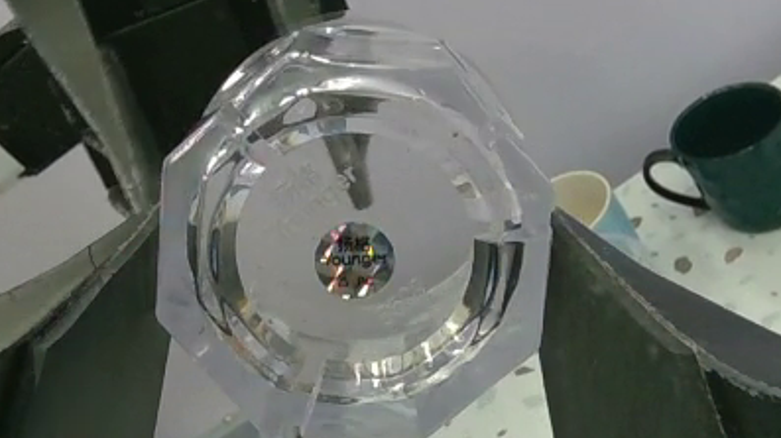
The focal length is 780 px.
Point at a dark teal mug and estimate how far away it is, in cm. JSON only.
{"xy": [776, 193], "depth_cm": 56.9}
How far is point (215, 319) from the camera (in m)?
0.12
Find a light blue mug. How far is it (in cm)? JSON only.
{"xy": [585, 193], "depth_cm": 61.6}
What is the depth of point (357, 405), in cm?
12.1
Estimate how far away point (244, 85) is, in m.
0.12
